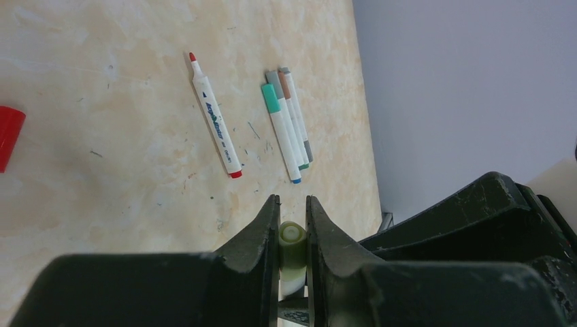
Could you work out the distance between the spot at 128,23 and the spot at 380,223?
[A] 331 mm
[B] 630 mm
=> B
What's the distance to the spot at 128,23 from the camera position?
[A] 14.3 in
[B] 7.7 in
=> B
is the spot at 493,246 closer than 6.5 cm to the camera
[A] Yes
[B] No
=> B
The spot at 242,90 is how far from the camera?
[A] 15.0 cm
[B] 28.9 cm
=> B
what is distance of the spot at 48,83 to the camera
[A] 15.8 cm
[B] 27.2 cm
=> A
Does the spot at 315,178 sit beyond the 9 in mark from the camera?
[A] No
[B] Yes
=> B
